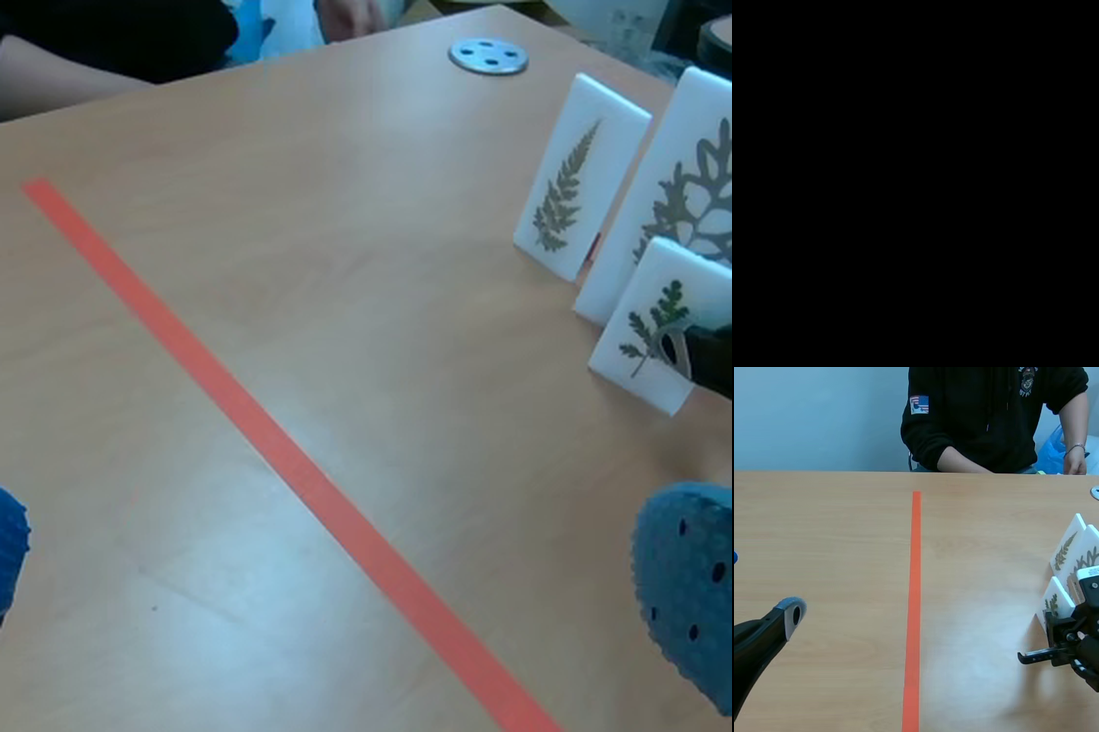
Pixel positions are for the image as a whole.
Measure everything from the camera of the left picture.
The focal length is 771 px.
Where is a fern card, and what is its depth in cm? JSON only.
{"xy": [574, 178], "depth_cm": 48.2}
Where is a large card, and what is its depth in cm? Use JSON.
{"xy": [711, 184], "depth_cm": 39.9}
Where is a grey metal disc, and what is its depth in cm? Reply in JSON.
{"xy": [489, 53], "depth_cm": 74.1}
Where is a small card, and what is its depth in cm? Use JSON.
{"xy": [652, 321], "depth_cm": 41.3}
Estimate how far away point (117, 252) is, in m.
0.502
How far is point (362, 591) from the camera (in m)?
0.350
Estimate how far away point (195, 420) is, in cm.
41.2
